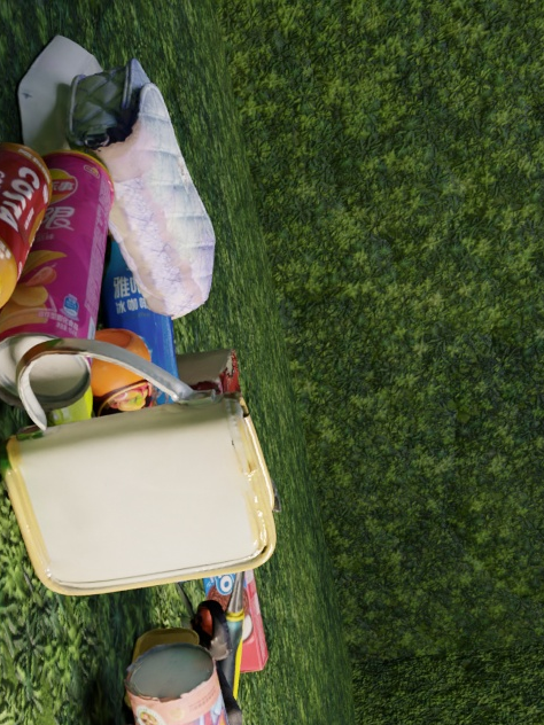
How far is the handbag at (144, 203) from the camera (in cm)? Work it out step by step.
Edge pixels: (98, 73), (193, 311)
Real size: about 21.7 cm
Apparent size = sqrt((193 - 98)^2 + (311 - 73)^2) = 256 px
Focal length: about 1050 px
Distance = focal length * real size / apparent size = 1050 * 21.7 / 256 = 89.0 cm
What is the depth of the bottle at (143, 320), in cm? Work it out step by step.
Edge pixels: (104, 272), (177, 375)
Real size: about 12.0 cm
Apparent size = sqrt((177 - 104)^2 + (375 - 272)^2) = 126 px
Distance = focal length * real size / apparent size = 1050 * 12.0 / 126 = 100.0 cm
